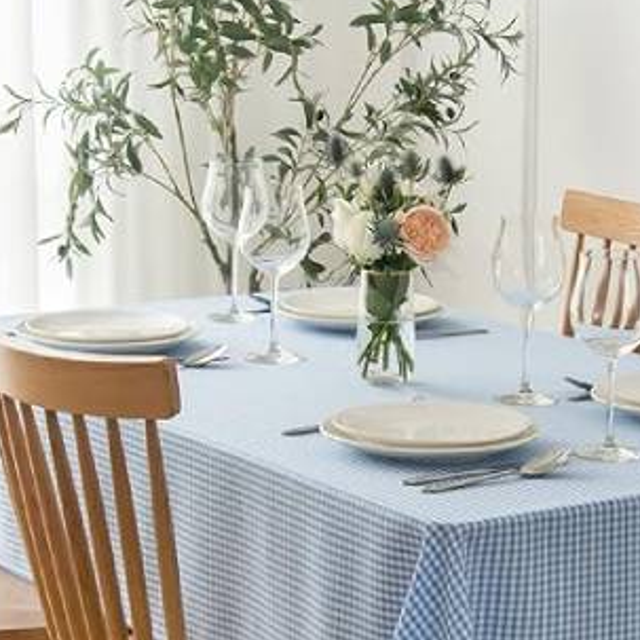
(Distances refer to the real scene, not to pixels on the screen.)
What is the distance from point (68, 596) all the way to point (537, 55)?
244 cm

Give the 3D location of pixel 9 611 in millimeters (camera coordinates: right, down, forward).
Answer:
(-436, 410, 3010)

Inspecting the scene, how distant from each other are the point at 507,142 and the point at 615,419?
212 cm

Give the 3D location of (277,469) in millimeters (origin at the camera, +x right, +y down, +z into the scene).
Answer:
(-49, 175, 2497)

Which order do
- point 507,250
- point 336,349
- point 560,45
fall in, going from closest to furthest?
point 507,250, point 336,349, point 560,45

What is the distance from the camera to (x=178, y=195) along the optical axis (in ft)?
15.1

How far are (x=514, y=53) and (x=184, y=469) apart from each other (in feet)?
7.54

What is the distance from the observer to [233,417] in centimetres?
276

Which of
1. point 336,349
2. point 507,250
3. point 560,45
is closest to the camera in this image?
point 507,250

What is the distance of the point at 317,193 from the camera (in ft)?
15.1

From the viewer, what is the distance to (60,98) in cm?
473

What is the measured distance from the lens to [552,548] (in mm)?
2304

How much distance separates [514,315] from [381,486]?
2.52m

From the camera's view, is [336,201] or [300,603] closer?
[300,603]

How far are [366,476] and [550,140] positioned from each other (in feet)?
7.63

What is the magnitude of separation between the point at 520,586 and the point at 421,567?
0.41 feet

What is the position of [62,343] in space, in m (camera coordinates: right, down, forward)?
(-0.37, 0.03, 3.14)

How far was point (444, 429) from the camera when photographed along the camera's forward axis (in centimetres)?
259

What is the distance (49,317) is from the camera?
3293 mm

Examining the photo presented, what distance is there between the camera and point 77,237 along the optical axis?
4.71 metres

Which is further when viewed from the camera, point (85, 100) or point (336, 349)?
point (85, 100)

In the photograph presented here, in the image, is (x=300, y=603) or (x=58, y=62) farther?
(x=58, y=62)

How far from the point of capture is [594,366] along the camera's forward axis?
10.2 feet
